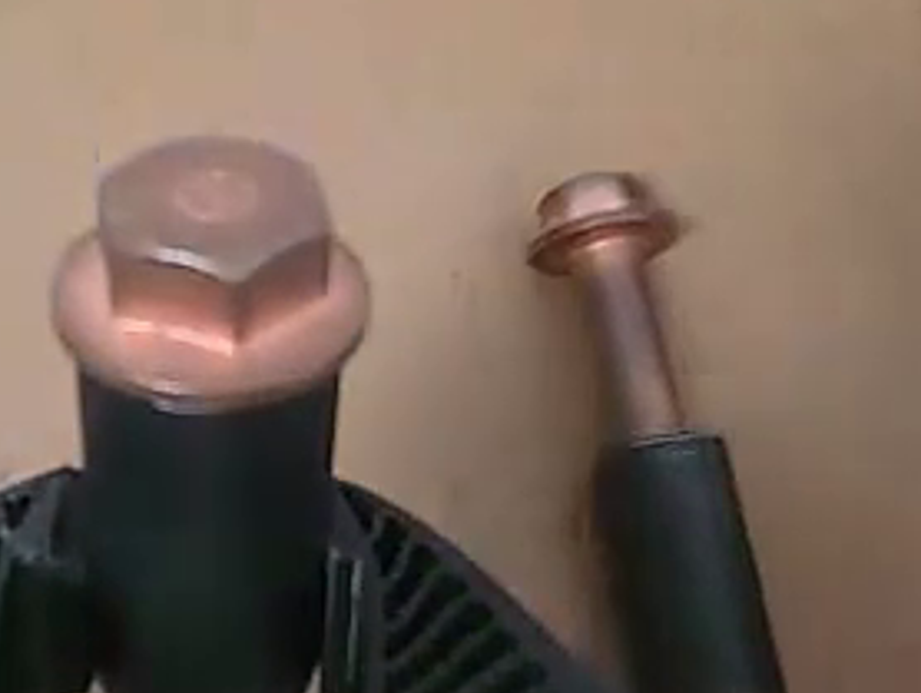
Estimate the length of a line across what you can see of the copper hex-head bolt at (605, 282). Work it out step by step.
Real size ~ 3.2 cm
Opposite edges: (602, 173), (609, 395)
Apparent size = sqrt((609 - 602)**2 + (395 - 173)**2) = 222 px
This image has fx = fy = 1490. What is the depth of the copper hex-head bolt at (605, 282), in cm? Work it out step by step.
Distance = focal length * real size / apparent size = 1490 * 3.2 / 222 = 21.5 cm
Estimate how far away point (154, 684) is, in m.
0.120
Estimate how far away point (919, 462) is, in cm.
21.7
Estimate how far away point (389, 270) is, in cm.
22.4
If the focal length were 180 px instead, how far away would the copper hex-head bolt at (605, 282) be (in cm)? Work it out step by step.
Distance = focal length * real size / apparent size = 180 * 3.2 / 222 = 2.6 cm
